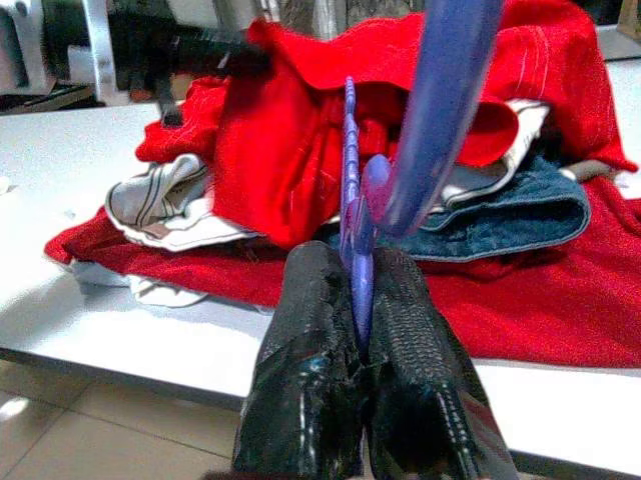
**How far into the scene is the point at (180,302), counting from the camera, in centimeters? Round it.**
About 29 centimeters.

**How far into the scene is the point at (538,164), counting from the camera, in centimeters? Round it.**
About 25 centimeters.

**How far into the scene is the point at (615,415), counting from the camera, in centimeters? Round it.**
About 18 centimeters.

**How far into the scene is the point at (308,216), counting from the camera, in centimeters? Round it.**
About 25 centimeters.

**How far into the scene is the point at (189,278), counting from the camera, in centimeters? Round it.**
About 28 centimeters.

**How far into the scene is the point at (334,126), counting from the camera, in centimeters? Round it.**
About 27 centimeters.

